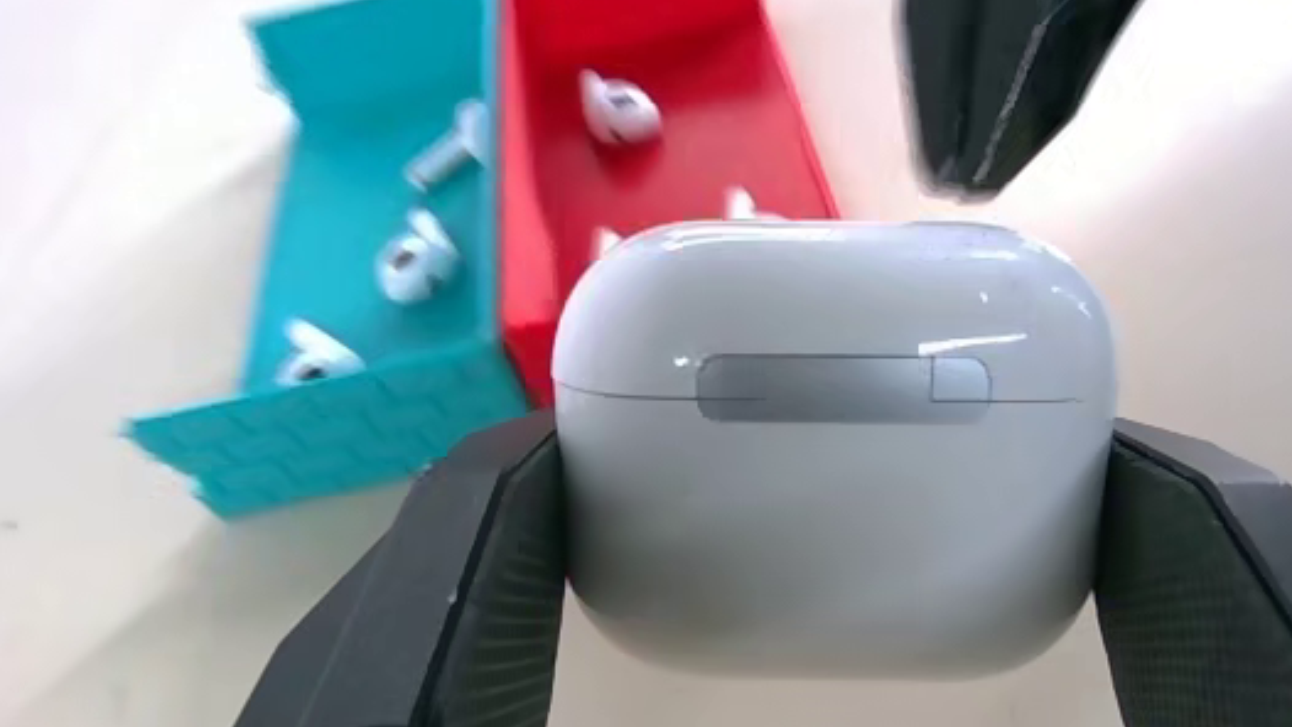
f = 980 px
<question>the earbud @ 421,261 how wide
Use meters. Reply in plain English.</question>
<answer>Looks like 0.026 metres.</answer>
